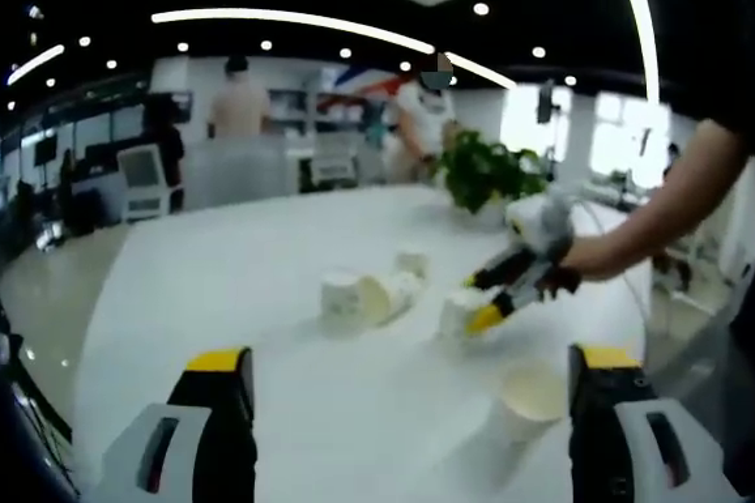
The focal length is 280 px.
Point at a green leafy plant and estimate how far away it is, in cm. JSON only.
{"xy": [483, 171], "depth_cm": 73.3}
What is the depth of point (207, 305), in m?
0.374
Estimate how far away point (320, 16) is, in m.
2.704
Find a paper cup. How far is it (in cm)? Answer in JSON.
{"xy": [391, 294], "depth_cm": 38.4}
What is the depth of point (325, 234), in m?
0.724
